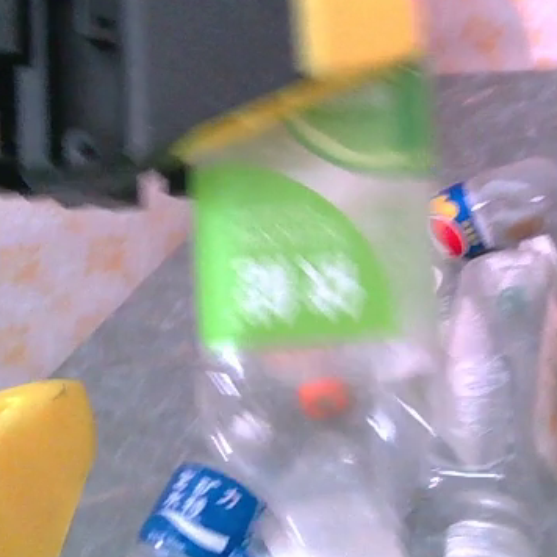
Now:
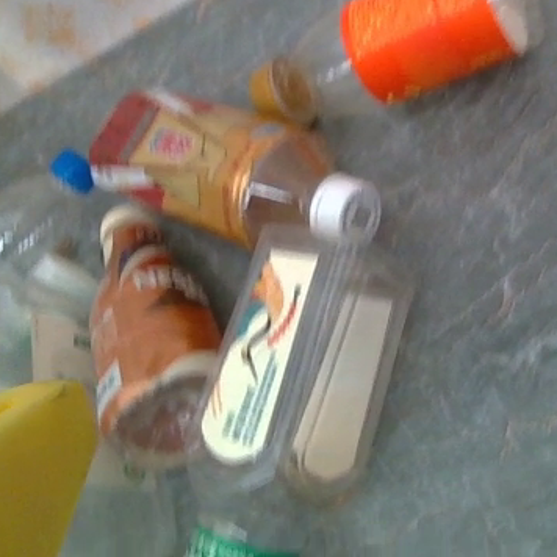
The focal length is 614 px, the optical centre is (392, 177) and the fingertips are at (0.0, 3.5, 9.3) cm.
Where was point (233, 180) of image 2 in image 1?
out of view
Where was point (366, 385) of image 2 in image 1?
out of view
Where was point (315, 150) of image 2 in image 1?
out of view
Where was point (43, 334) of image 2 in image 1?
[549, 311]
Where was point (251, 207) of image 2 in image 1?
out of view
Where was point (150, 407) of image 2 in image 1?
out of view
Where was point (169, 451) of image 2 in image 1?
out of view
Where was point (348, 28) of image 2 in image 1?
out of view
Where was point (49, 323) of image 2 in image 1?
[552, 302]
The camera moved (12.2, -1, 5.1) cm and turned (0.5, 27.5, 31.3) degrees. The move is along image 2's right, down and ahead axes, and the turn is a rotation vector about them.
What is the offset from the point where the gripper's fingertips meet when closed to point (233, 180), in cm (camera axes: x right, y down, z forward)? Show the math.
Same point in image 1: out of view, so can't triangulate
Estimated depth ≈ 27.7 cm
Right of the camera = (x - centre x) · depth / focal length = (233 - 392) · 27.7 / 614 = -7.2 cm
Down from the camera = (y - centre y) · depth / focal length = (180 - 177) · 27.7 / 614 = 0.1 cm
Offset = (right, down, depth) - fingertips = (-7.2, 0.1, 27.7) - (0.0, 3.5, 9.3) = (-7.2, -3.4, 18.4) cm
Between the fingers? no
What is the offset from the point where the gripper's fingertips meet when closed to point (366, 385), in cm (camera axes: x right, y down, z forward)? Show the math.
Same point in image 1: out of view, so can't triangulate
Estimated depth ≈ 24.0 cm
Right of the camera = (x - centre x) · depth / focal length = (366 - 392) · 24.0 / 614 = -1.0 cm
Down from the camera = (y - centre y) · depth / focal length = (385 - 177) · 24.0 / 614 = 8.1 cm
Offset = (right, down, depth) - fingertips = (-1.0, 8.1, 24.0) - (0.0, 3.5, 9.3) = (-1.0, 4.6, 14.7) cm
Between the fingers? no
